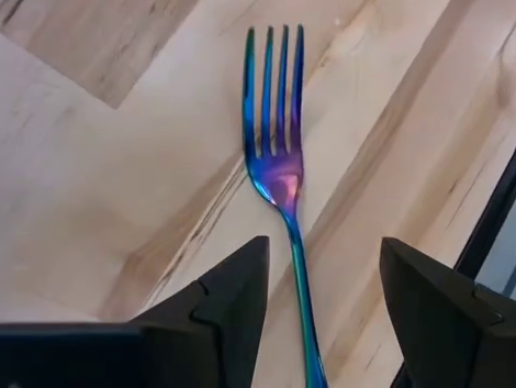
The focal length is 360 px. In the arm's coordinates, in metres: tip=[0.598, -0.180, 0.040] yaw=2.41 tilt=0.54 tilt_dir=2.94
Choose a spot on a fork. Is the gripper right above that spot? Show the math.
Fork: at (279, 180)
Going straight down, the gripper lands at: (275, 231)
Offset right in the picture ≈ 0.001 m
Offset up in the picture ≈ 0.021 m
Picture right, in the arm's axes = (cos(yaw), sin(yaw)) = (cos(2.41), sin(2.41)) = (-0.744, 0.668)
Picture up, in the arm's axes = (-sin(yaw), cos(yaw)) = (-0.668, -0.744)
Move = offset right × picture right + offset up × picture up = 0.001 × (-0.744, 0.668) + 0.021 × (-0.668, -0.744) = (-0.015, -0.015) m
Goal = tip + move = (0.598, -0.180) + (-0.015, -0.015) = (0.583, -0.195) m
Length of the move = √((-0.015)² + (-0.015)²) = 0.021 m
Lined up (within 0.02 m)? 0.021 ≥ 0.02, so no
